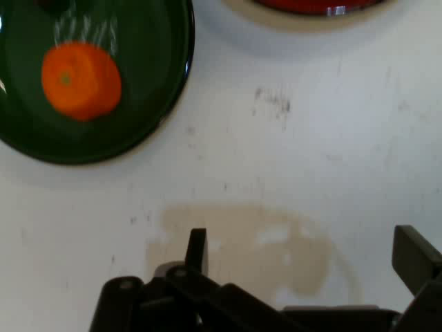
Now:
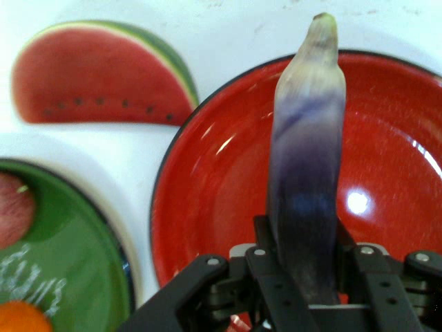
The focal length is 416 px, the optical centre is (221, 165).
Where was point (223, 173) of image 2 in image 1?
out of view
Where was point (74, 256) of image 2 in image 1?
out of view
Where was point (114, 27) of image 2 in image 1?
out of view
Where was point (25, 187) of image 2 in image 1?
out of view
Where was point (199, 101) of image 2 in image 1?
out of view
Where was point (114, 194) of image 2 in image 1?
out of view
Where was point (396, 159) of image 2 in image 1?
out of view
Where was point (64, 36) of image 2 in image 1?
out of view
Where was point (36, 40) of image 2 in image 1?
out of view
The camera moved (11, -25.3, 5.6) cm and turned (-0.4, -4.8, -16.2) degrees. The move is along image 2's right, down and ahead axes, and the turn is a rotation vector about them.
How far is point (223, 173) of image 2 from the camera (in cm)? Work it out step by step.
Same point in image 1: out of view, so can't triangulate
Estimated depth ≈ 31.8 cm
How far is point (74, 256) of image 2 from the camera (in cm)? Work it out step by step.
Same point in image 1: out of view, so can't triangulate
Estimated depth ≈ 34.4 cm
